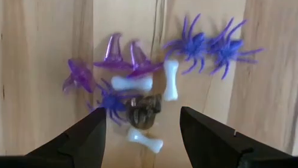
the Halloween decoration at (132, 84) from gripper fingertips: 22 millimeters
